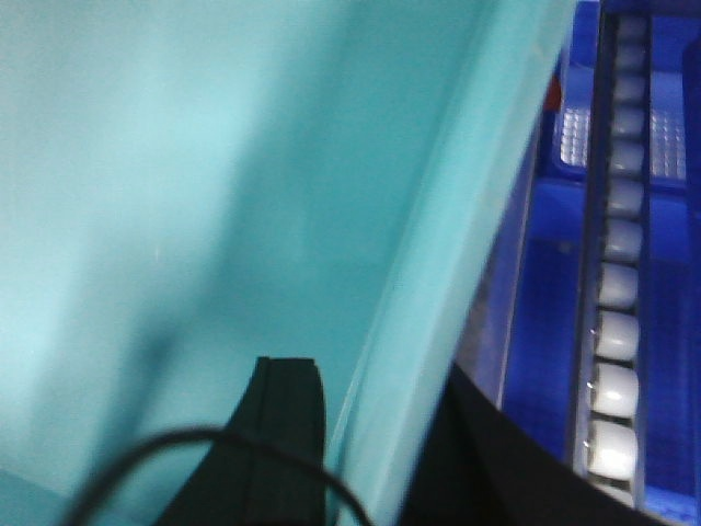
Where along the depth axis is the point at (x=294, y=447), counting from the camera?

8.4 cm.

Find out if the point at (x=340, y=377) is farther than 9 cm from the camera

Yep.

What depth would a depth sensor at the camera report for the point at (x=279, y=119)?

19.5 cm.

